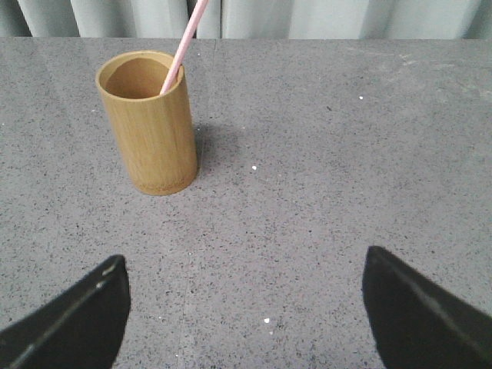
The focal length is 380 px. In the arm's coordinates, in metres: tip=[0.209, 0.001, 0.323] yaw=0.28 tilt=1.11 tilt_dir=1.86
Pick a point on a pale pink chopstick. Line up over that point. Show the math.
Pale pink chopstick: at (183, 42)
Where the gripper would land: below the picture
Offset right in the picture: about -0.057 m
Offset up in the picture: about 0.261 m
Picture right, in the arm's axes = (cos(yaw), sin(yaw)) = (cos(0.28), sin(0.28)) = (0.961, 0.276)
Picture up, in the arm's axes = (-sin(yaw), cos(yaw)) = (-0.276, 0.961)
Move = offset right * picture right + offset up * picture up = -0.057 * (0.961, 0.276) + 0.261 * (-0.276, 0.961) = (-0.127, 0.235) m
Goal = tip + move = (0.209, 0.001) + (-0.127, 0.235) = (0.082, 0.236) m
Distance to move = sqrt((-0.127)^2 + 0.235^2) = 0.267 m
Lined up before the move (within 0.02 m)? 0.267 >= 0.02, so no
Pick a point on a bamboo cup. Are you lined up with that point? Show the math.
Bamboo cup: at (151, 122)
Where the gripper would land: below the picture
Offset right in the picture: about -0.088 m
Offset up in the picture: about 0.204 m
Picture right, in the arm's axes = (cos(yaw), sin(yaw)) = (cos(0.28), sin(0.28)) = (0.961, 0.276)
Picture up, in the arm's axes = (-sin(yaw), cos(yaw)) = (-0.276, 0.961)
Move = offset right * picture right + offset up * picture up = -0.088 * (0.961, 0.276) + 0.204 * (-0.276, 0.961) = (-0.141, 0.172) m
Goal = tip + move = (0.209, 0.001) + (-0.141, 0.172) = (0.068, 0.173) m
Distance to move = sqrt((-0.141)^2 + 0.172^2) = 0.222 m
Lined up (within 0.02 m)? 0.222 >= 0.02, so no
